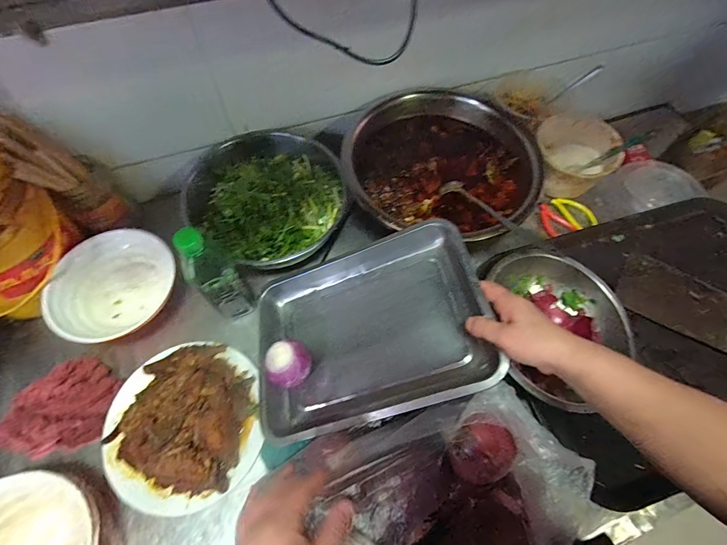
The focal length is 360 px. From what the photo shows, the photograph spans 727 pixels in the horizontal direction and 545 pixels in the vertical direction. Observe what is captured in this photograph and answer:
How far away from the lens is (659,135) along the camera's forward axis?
1.109 m

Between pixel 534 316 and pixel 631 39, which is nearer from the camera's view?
pixel 534 316

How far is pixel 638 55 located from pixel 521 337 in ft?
3.540

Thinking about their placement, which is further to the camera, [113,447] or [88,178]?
[88,178]

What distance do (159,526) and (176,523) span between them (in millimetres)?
23

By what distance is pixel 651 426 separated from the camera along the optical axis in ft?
1.074

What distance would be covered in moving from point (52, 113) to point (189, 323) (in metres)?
0.376

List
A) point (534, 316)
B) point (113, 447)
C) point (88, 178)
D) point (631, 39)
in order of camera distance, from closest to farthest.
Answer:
point (534, 316)
point (113, 447)
point (88, 178)
point (631, 39)

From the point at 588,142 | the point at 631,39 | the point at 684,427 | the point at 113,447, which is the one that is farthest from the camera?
the point at 631,39

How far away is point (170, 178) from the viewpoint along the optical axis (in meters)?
0.664

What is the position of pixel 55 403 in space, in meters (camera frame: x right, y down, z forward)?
(-0.431, 0.184, 0.499)

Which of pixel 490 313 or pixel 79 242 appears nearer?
pixel 490 313

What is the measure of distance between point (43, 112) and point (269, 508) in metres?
0.630

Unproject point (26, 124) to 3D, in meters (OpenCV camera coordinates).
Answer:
(-0.487, -0.214, 0.515)

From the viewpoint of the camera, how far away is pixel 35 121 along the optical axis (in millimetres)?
524

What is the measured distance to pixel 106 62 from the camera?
55.0cm

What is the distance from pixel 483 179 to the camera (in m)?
0.665

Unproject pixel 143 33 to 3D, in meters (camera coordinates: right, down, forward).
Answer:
(-0.341, -0.369, 0.551)

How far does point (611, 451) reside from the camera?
19.07 inches

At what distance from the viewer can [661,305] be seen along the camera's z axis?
63.0 cm

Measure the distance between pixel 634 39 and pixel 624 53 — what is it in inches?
1.66

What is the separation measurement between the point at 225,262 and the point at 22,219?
0.270 metres

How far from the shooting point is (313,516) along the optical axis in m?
0.364
